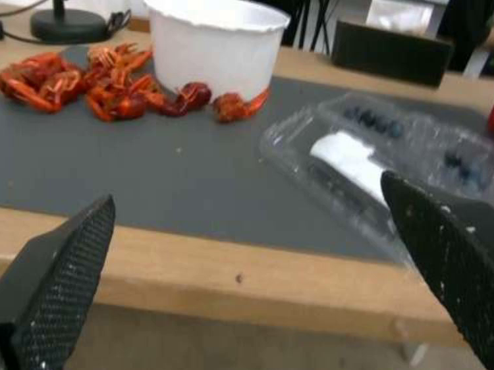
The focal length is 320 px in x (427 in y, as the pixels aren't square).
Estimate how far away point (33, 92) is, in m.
0.39
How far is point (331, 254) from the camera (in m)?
0.26
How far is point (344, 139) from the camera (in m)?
0.35
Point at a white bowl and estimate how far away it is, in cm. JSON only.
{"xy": [216, 41], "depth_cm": 40.7}
